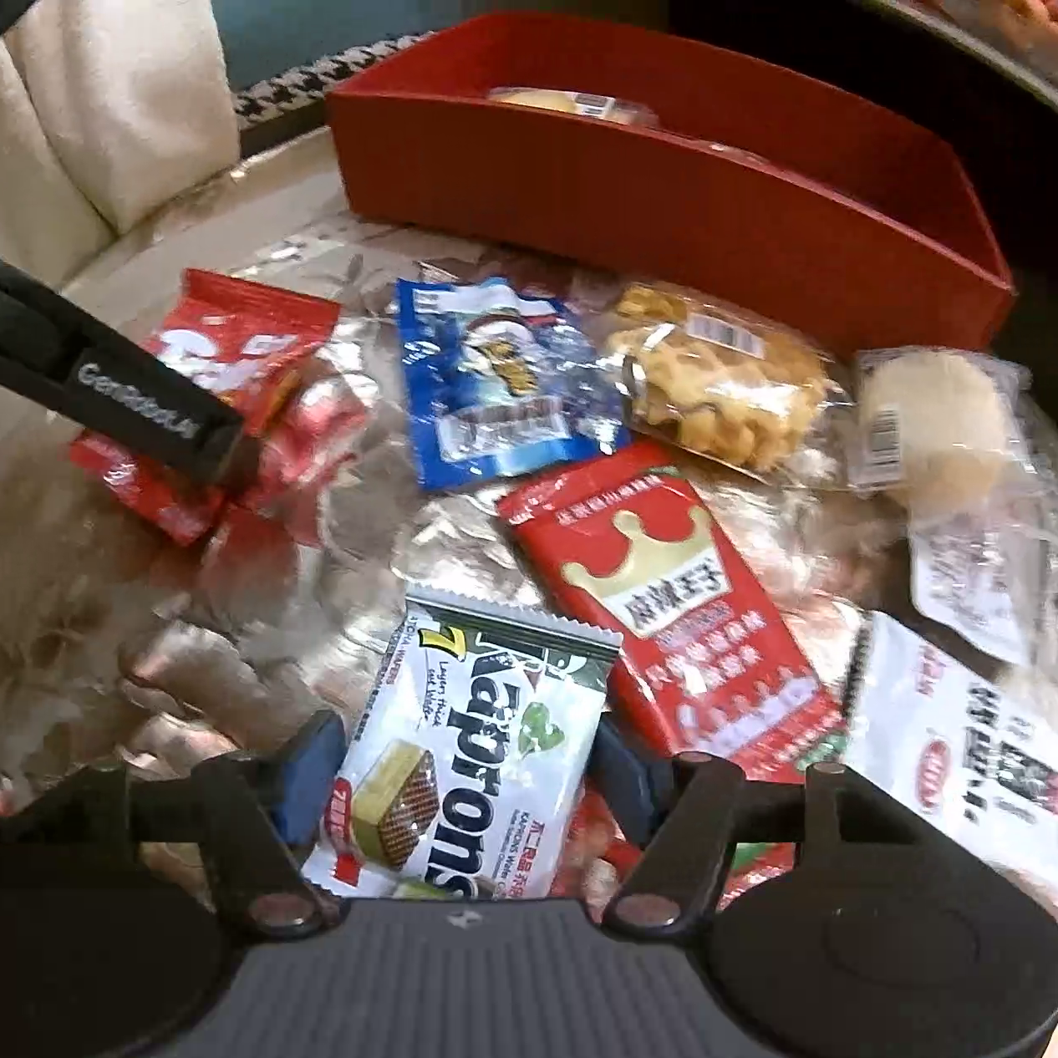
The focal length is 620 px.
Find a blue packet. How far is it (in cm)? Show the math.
Pixel: (490, 378)
Edge pixels: (405, 387), (597, 363)
Size in pixels = sqrt((597 - 405)^2 + (387 - 363)^2) = 193 px
Physical size: about 6.6 cm
Distance from the camera = focal length * physical size / size in pixels = 620 * 6.6 / 193 = 21.2 cm
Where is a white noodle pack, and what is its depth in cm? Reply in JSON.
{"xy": [985, 744], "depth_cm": 13.7}
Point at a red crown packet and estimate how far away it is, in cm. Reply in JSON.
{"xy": [666, 601], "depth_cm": 17.3}
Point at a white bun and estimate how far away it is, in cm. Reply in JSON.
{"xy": [941, 425], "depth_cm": 15.3}
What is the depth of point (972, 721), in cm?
14.2
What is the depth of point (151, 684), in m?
0.18
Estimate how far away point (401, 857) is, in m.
0.12
